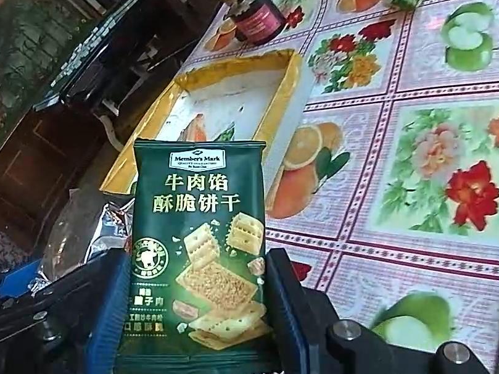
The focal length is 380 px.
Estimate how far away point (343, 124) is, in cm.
27.4
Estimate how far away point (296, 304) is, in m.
0.089
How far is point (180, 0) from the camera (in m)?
1.578
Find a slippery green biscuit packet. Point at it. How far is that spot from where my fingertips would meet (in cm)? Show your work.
Where the fingertips would meet: at (199, 264), depth ≈ 12.9 cm
Slippery green biscuit packet: at (195, 322), depth ≈ 10.2 cm
Ahead = object depth - fingertip depth = 10.2 - 12.9 = -2.7 cm
Right of the fingertips ≈ -0.1 cm
Down from the fingertips ≈ 1.0 cm
Total distance = √(ahead² + right² + down²) = √((-2.7)² + (-0.1)² + 1.0²) = 2.9 cm
